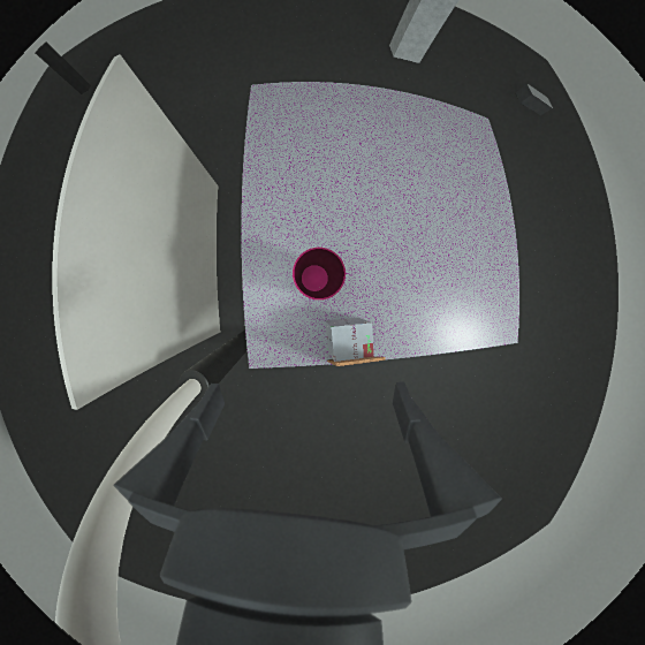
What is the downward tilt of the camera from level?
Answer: 82°
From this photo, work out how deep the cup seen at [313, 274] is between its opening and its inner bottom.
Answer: 139 mm
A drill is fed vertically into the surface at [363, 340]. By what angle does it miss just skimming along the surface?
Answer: 90°
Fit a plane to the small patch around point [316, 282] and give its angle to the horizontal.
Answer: 1°
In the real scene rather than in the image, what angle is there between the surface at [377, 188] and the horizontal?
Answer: 0°
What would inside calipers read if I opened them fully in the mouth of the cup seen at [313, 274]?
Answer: 92 mm
